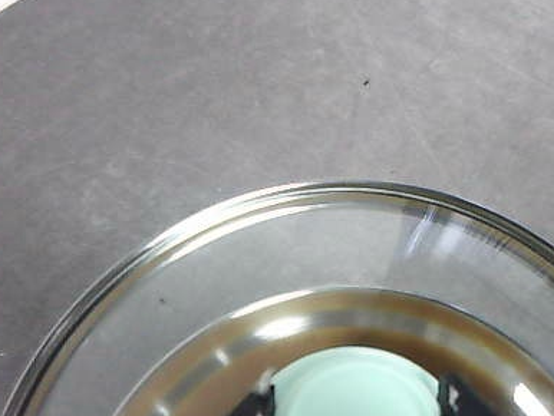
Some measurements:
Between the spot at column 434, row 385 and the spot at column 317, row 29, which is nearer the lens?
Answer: spot at column 434, row 385
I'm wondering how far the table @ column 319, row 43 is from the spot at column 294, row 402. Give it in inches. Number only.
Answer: 18
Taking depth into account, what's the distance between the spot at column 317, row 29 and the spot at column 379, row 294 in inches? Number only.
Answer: 16
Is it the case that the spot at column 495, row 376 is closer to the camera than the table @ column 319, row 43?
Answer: Yes
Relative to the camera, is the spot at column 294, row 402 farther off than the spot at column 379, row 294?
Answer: No
